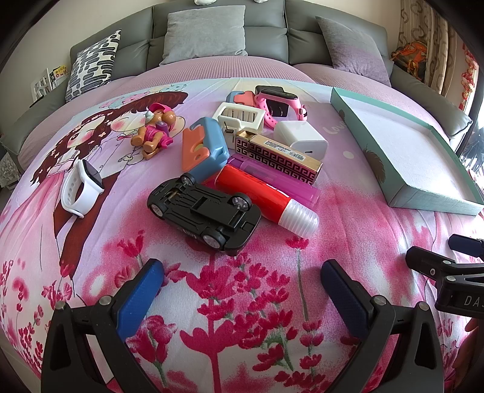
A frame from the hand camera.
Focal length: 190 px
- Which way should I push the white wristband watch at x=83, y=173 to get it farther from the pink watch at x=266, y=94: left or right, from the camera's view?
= left
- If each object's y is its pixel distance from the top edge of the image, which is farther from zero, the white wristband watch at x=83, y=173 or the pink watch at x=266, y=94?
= the white wristband watch
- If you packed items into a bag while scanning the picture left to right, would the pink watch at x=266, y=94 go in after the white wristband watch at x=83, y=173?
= yes
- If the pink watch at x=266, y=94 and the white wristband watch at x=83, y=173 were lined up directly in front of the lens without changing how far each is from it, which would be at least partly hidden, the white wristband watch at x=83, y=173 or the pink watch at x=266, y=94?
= the pink watch
